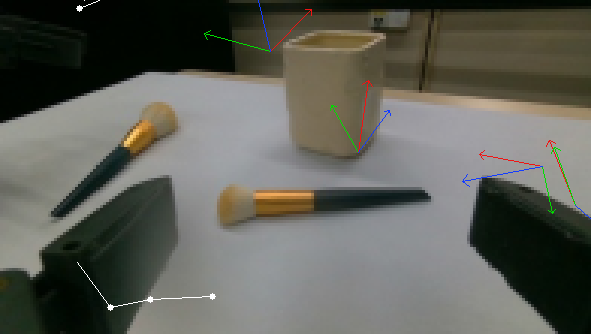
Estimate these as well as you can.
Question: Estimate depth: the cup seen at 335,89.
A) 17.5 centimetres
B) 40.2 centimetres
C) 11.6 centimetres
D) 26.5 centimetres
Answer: D

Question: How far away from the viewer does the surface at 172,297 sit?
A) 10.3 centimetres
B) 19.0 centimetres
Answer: B

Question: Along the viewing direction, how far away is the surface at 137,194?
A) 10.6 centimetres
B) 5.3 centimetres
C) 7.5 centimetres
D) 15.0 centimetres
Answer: C

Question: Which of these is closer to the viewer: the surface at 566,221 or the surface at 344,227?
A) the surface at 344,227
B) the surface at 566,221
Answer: B

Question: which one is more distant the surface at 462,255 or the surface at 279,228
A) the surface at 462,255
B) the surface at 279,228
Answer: B

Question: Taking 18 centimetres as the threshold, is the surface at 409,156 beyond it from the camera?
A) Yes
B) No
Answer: A

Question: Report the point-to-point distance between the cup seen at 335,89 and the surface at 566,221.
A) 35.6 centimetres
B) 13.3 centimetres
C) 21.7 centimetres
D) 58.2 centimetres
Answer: C

